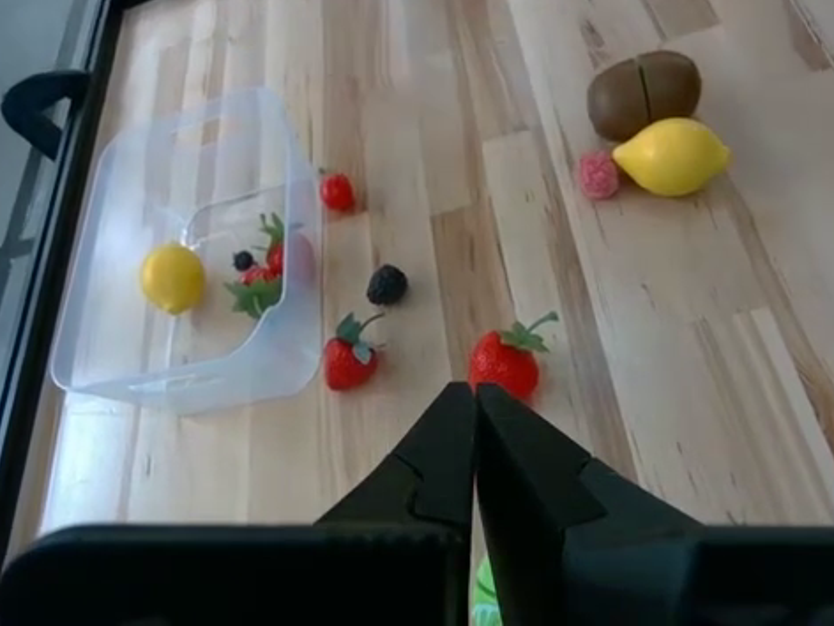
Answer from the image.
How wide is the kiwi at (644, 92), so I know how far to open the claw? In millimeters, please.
39 millimeters.
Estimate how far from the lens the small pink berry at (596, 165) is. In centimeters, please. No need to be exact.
34 centimeters.
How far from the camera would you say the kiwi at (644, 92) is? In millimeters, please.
328 millimeters.
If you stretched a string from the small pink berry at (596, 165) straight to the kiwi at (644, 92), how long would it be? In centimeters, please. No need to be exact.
5 centimeters.
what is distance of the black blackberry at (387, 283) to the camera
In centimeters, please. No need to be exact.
35 centimeters.
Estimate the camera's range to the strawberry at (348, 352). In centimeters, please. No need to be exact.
34 centimeters.
